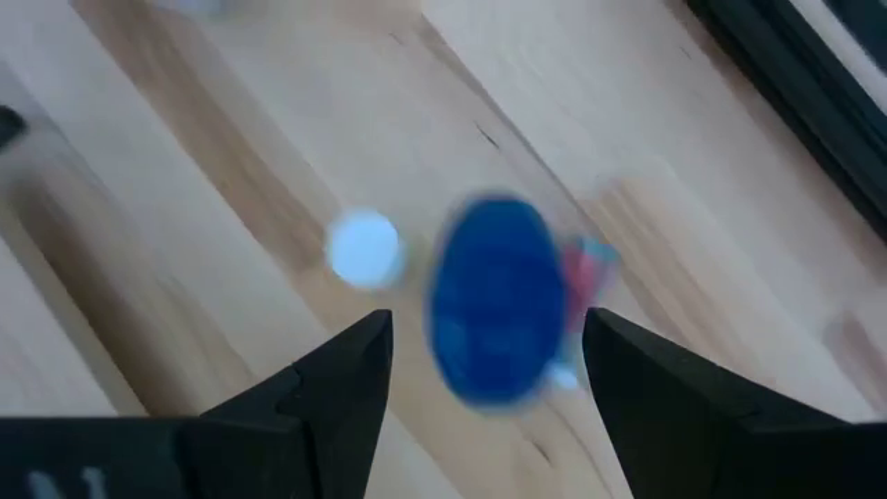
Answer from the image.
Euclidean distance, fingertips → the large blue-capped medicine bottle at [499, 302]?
0.5 in
